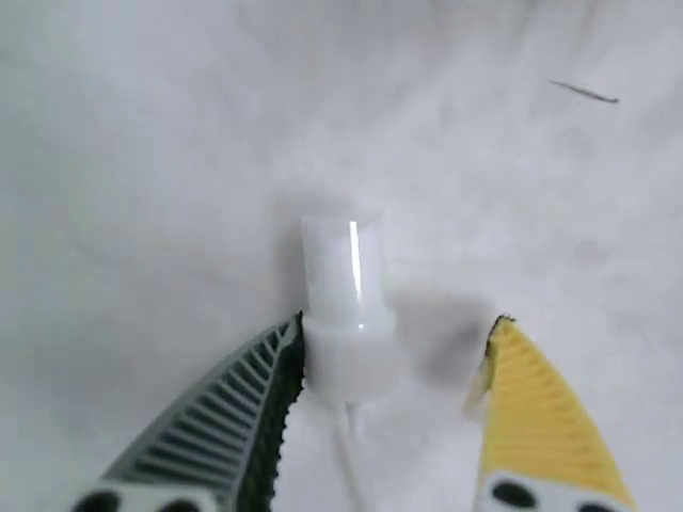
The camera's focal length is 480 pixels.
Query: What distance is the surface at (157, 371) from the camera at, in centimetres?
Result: around 12.4 cm
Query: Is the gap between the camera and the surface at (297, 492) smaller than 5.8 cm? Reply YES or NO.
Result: NO
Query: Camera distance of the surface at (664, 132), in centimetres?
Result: around 11.2 cm
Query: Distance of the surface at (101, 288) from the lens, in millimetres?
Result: around 121 mm
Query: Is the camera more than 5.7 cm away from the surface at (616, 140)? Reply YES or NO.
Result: YES
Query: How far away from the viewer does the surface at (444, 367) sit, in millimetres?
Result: around 122 mm
